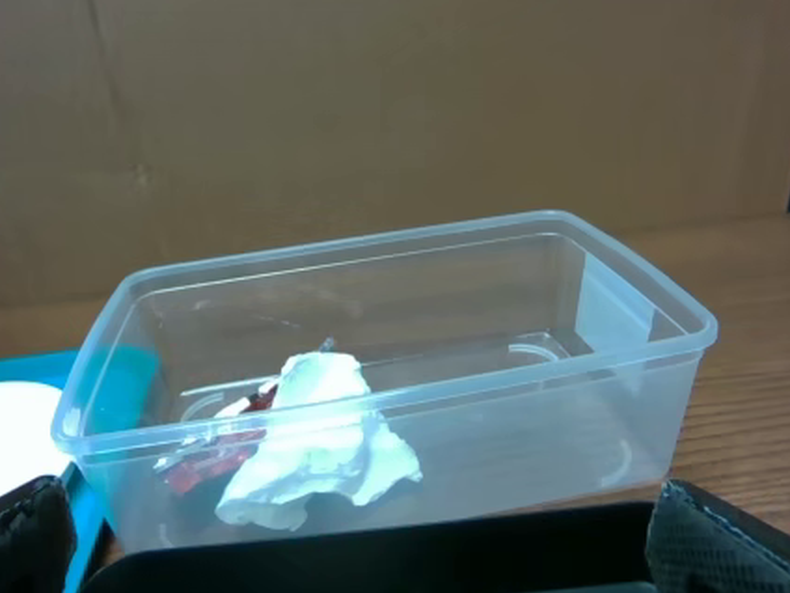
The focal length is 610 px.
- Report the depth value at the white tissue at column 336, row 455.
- 287 millimeters
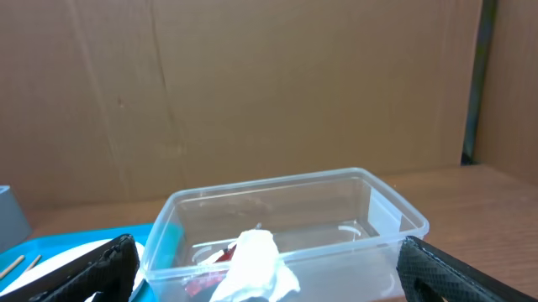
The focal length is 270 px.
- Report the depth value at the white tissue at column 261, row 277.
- 289 millimeters
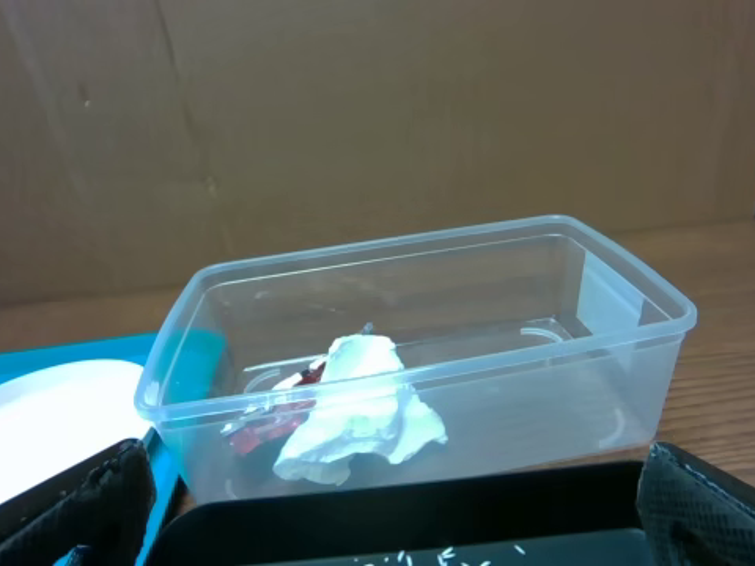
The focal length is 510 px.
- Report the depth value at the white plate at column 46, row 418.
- 396 millimeters
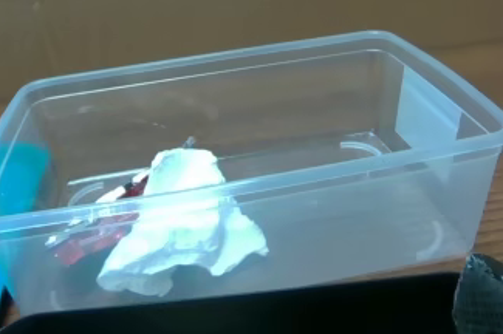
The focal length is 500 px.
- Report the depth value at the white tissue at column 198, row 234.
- 286 millimeters
